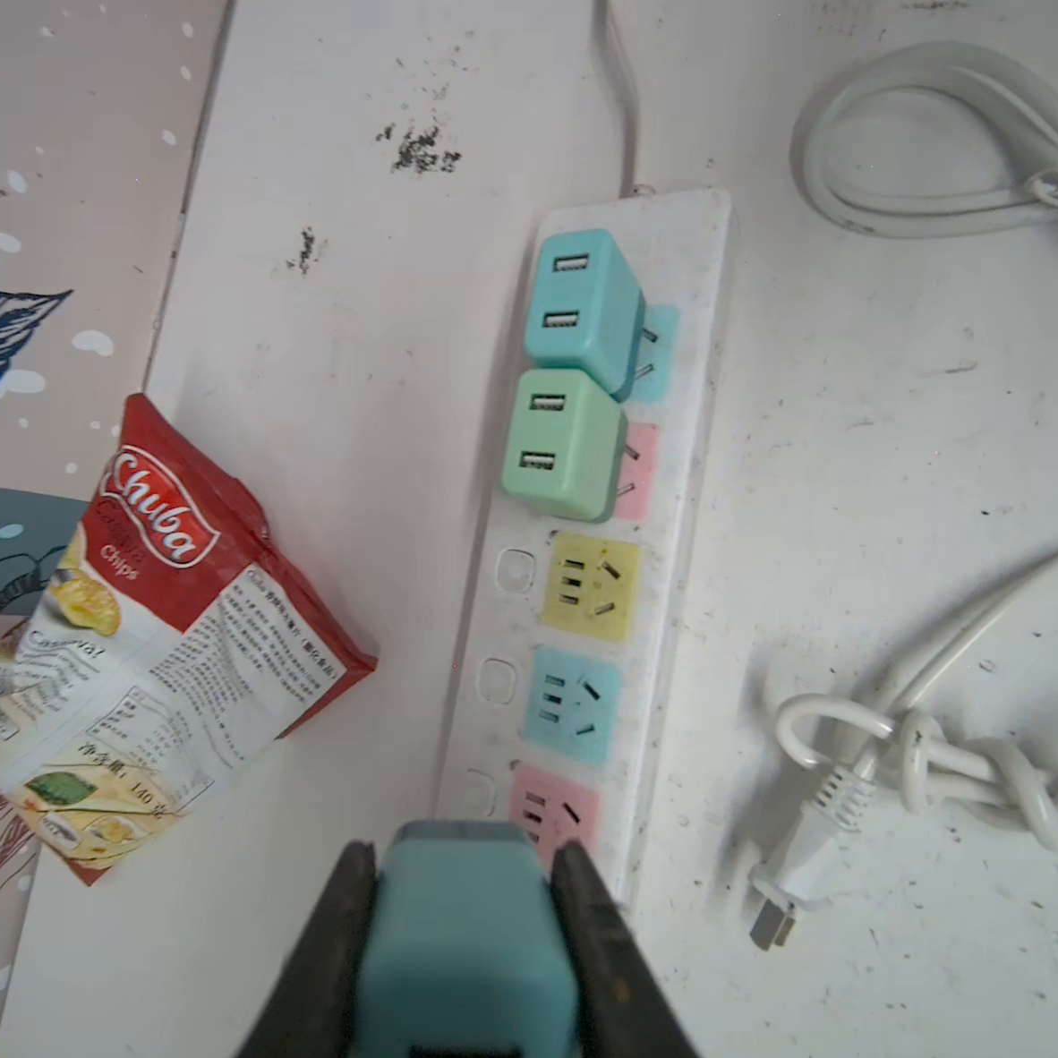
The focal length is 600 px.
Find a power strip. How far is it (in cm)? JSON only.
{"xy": [564, 699], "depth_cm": 22.6}
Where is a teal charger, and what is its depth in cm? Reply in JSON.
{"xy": [468, 986], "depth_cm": 6.7}
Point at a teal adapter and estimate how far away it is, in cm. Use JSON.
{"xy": [587, 300], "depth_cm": 19.0}
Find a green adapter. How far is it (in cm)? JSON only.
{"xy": [569, 422], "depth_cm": 19.0}
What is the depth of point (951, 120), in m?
0.210
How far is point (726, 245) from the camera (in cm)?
22.1
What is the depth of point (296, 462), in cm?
36.0
